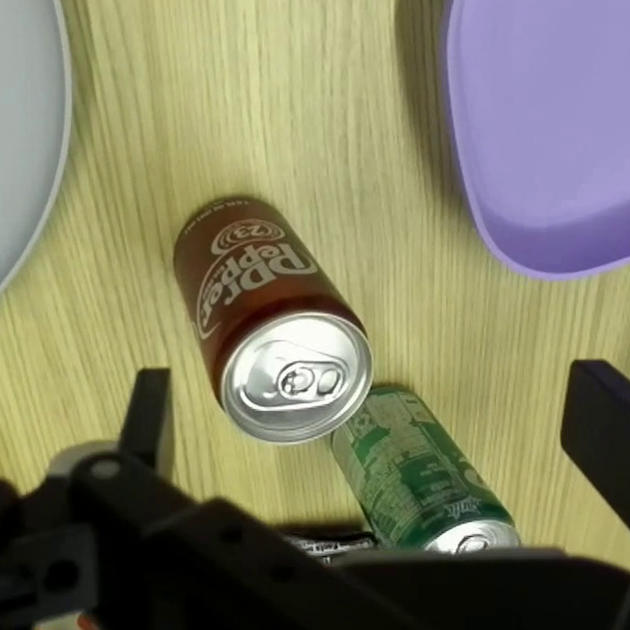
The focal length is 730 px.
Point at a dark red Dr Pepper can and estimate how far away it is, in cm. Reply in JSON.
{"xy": [252, 270], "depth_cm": 26.2}
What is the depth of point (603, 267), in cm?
36.0
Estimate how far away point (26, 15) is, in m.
0.269
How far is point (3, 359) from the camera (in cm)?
34.2
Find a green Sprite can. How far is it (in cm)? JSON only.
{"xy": [420, 474], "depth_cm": 33.2}
